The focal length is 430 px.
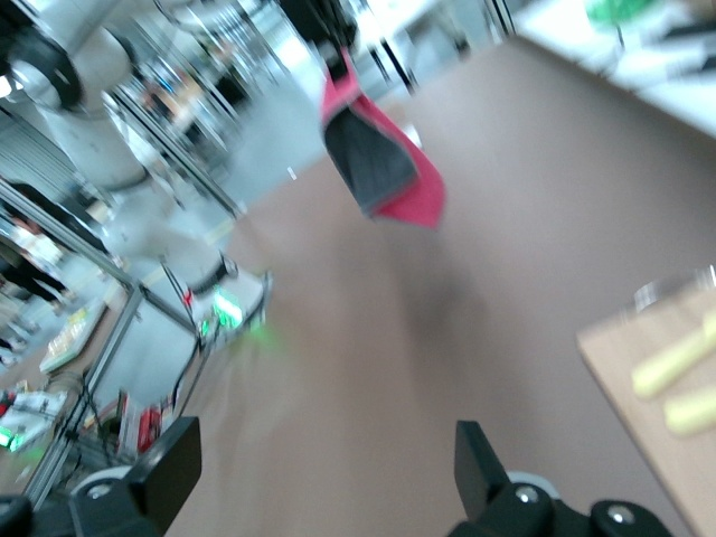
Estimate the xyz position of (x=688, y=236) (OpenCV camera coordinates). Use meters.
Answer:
(0.438, -0.045, 0.573)

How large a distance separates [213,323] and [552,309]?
32.63 inches

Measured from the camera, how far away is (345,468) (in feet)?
2.108

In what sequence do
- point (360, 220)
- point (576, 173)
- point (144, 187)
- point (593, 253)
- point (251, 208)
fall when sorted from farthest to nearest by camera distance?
point (251, 208) > point (360, 220) > point (144, 187) > point (576, 173) > point (593, 253)

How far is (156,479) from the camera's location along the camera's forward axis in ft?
0.383

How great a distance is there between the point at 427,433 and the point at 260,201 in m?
1.248

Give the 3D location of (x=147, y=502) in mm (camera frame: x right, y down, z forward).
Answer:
(-56, 61, 112)

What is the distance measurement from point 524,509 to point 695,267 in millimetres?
588

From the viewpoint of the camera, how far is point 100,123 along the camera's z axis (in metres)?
0.795

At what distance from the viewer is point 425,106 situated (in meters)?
1.348

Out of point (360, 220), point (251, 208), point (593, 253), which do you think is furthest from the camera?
point (251, 208)

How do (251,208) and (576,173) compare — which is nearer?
(576,173)

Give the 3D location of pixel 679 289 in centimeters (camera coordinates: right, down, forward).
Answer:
(39.4, 2.3, 52.9)

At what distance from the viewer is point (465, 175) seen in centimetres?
97.0

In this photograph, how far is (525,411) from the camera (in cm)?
54.5

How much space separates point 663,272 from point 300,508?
1.985 ft

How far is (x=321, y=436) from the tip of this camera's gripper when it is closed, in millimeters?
589

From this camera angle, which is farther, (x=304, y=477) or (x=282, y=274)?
(x=282, y=274)

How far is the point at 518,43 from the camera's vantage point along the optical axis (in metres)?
1.270

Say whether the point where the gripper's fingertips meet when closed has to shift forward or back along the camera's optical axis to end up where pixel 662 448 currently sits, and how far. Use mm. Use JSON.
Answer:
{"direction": "forward", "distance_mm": 268}

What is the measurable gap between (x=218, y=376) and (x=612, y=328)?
0.820 m

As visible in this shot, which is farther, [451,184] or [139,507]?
[451,184]

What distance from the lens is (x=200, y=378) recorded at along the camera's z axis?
1.049m

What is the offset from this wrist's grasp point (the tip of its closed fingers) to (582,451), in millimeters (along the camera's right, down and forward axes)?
(258, 142, 315)

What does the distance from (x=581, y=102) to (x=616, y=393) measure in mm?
667

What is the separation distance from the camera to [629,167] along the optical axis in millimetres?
712

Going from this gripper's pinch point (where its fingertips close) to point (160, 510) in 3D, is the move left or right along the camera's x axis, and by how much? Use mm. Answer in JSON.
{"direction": "left", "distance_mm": 45}
